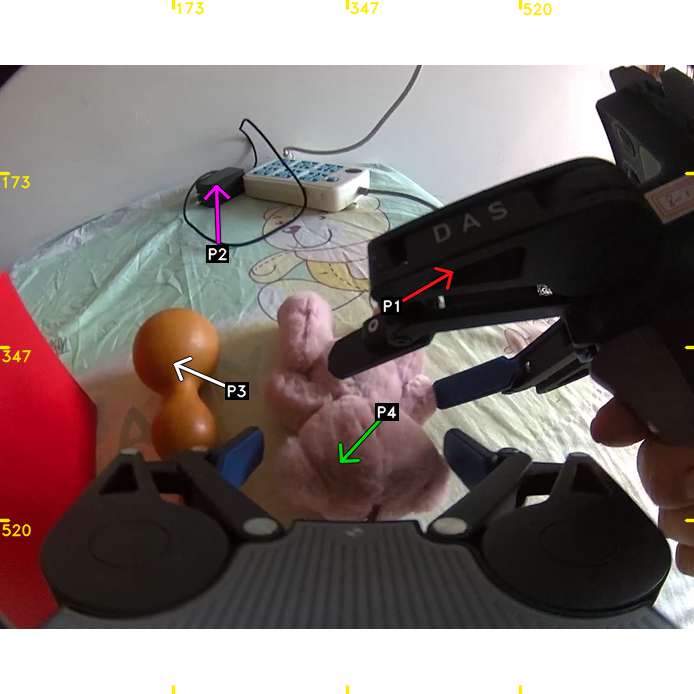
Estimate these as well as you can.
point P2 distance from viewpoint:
0.349 m
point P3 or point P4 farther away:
point P3
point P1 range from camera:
0.074 m
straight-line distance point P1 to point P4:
0.077 m
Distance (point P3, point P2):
0.305 m
